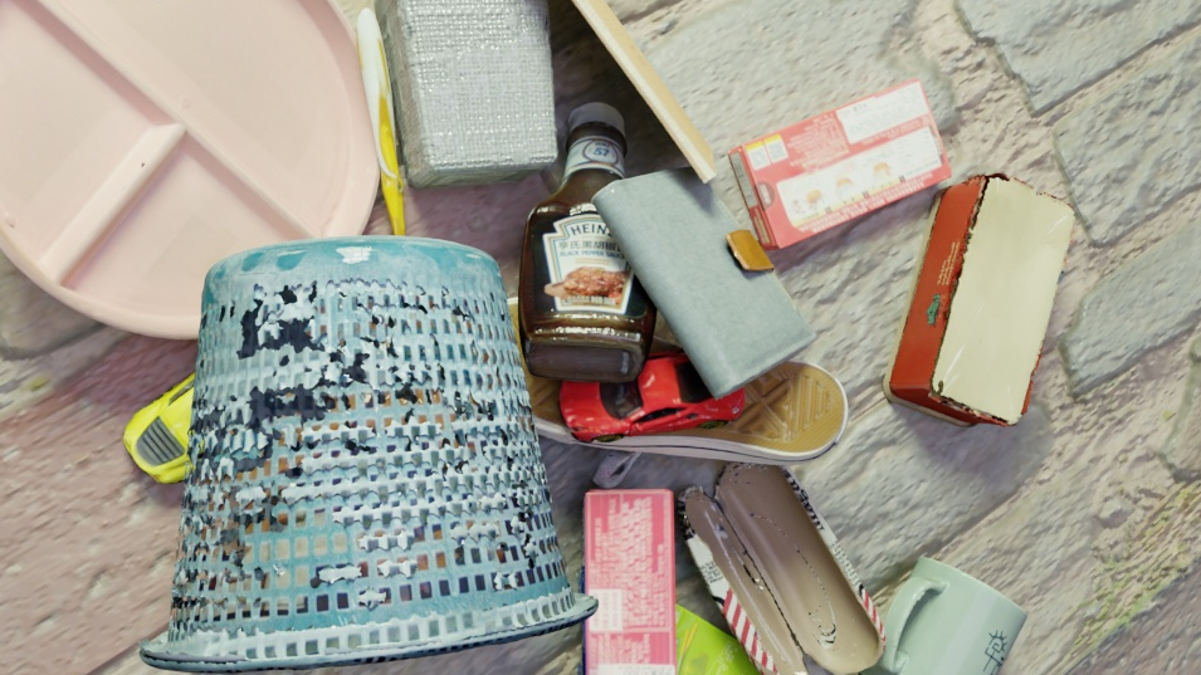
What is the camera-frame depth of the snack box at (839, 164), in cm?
80.3
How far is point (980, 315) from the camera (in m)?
0.776
